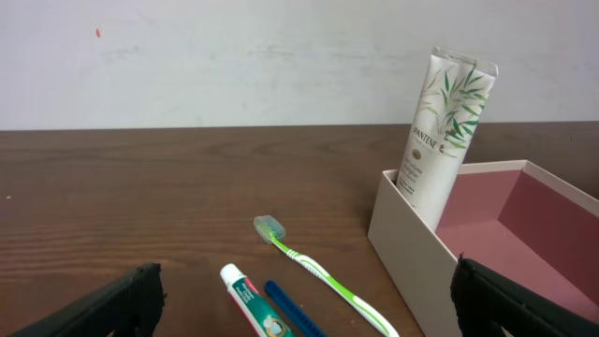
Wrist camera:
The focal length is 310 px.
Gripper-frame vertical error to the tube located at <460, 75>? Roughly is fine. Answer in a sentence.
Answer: For the arm to point straight at the tube located at <460, 75>, its up/down shift in the gripper's own frame is 4 centimetres up.
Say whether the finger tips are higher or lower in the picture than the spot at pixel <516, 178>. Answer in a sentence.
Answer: In the picture, the finger tips appear lower than the spot at pixel <516, 178>.
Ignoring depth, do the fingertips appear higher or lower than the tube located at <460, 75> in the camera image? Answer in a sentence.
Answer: In the camera image, the fingertips appear lower than the tube located at <460, 75>.
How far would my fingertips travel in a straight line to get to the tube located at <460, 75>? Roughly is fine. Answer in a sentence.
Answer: The tube located at <460, 75> lies roughly 21 centimetres from the fingertips.
